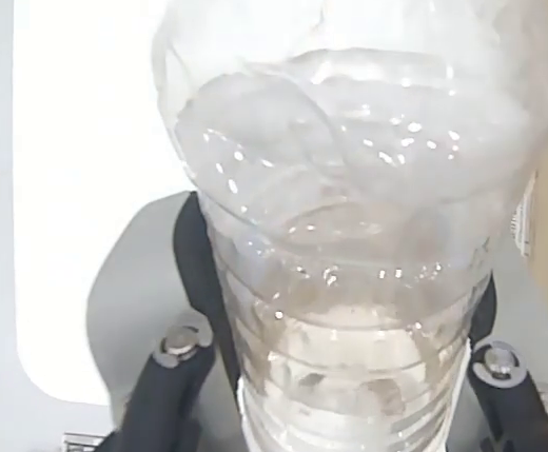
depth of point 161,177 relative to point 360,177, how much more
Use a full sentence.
Behind point 360,177, at a greater camera distance, sits point 161,177, by 36cm.

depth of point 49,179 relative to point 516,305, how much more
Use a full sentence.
Behind point 516,305, at a greater camera distance, sits point 49,179, by 36cm.

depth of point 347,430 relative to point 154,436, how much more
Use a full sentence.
Behind point 154,436, at a greater camera distance, sits point 347,430, by 3cm.

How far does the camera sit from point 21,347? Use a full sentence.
From the lens, point 21,347 is about 48cm away.

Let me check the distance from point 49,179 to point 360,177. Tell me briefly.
Straight-line distance, point 49,179 to point 360,177: 44cm.

